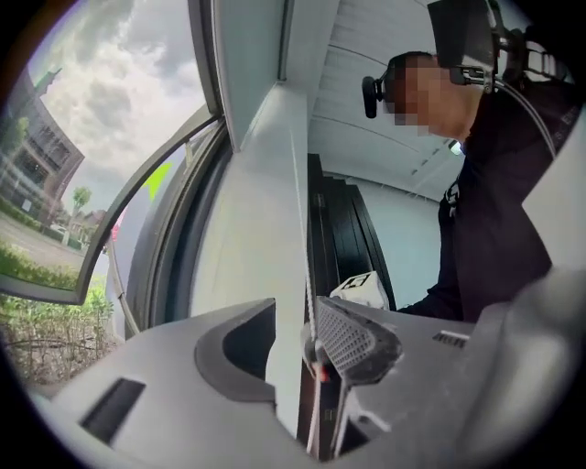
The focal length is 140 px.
The surface at x=235, y=226 is how far from the camera (m)?
around 0.306 meters
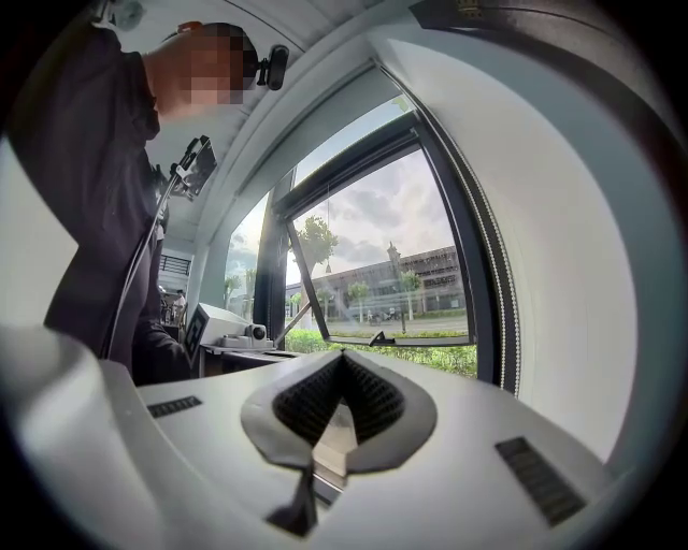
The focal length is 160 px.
The surface at x=314, y=141 is how far from the camera (m)?
around 0.736 meters
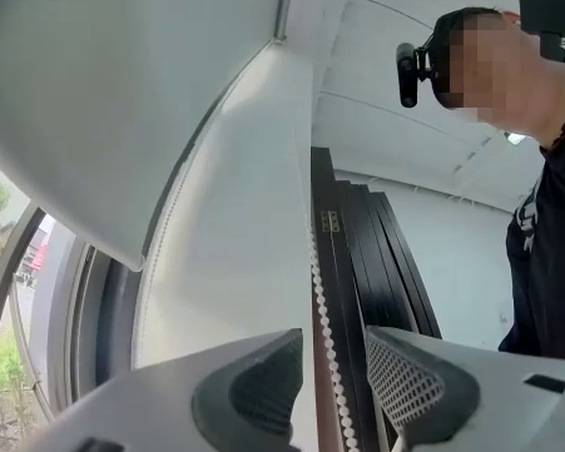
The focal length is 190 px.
The surface at x=396, y=208 is how far from the camera (m)?
around 1.664 meters
